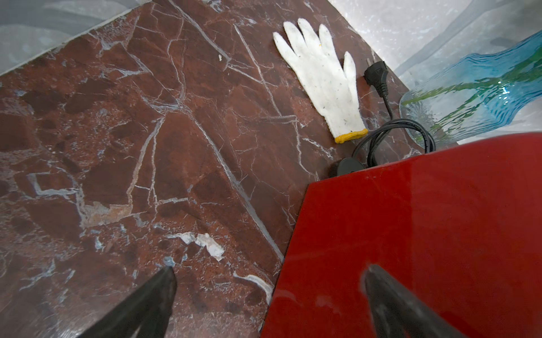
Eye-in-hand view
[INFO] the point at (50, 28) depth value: 7.2 in
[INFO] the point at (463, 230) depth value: 4.2 in
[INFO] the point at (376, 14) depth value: 15.5 in
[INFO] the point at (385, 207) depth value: 5.8 in
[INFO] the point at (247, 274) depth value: 7.7 in
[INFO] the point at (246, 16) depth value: 11.2 in
